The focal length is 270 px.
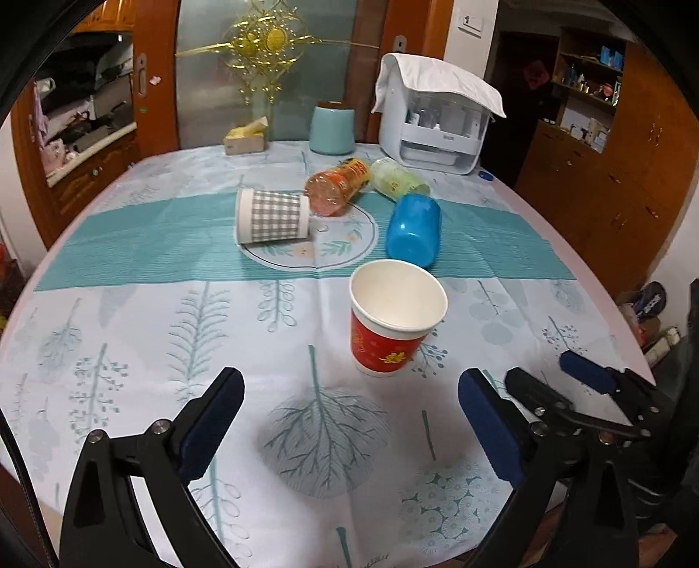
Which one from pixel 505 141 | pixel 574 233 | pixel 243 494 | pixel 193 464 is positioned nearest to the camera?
pixel 193 464

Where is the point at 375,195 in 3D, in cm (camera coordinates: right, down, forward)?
(5.1, -18.3, 46.1)

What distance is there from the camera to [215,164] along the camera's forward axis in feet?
1.699

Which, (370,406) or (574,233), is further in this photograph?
(574,233)

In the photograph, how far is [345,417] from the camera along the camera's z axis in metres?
0.191

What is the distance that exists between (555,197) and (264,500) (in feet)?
7.438

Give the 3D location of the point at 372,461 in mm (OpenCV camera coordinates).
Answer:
(18, 120, 170)

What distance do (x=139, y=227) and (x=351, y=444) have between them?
43.4 cm

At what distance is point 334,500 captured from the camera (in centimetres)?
14.7

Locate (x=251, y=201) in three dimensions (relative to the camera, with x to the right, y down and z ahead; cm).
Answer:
(-10.8, -10.7, 27.6)

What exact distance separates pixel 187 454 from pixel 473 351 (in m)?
0.258

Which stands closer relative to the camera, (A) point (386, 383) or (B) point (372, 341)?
(B) point (372, 341)

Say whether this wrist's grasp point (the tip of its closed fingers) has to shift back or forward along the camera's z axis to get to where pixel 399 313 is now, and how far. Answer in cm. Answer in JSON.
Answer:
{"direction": "forward", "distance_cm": 6.9}

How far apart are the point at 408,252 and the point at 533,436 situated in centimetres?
26.1

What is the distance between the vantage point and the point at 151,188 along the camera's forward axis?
0.424 m

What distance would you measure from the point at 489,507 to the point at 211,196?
1.824 feet

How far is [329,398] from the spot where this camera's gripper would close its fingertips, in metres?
0.085

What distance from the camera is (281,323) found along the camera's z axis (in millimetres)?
247

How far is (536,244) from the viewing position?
440 millimetres

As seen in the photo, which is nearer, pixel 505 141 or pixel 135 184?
pixel 135 184

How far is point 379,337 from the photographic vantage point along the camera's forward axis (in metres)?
0.177

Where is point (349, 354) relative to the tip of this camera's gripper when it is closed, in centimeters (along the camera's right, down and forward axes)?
(0.2, 1.6, 10.2)

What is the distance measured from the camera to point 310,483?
15.4 centimetres

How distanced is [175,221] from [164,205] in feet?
0.261

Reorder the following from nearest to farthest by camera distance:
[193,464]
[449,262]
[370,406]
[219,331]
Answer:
[193,464] → [370,406] → [219,331] → [449,262]

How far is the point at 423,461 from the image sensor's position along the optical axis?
0.564ft

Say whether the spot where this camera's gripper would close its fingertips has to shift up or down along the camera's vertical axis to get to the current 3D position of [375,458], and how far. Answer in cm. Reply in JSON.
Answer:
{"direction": "down", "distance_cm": 8.4}
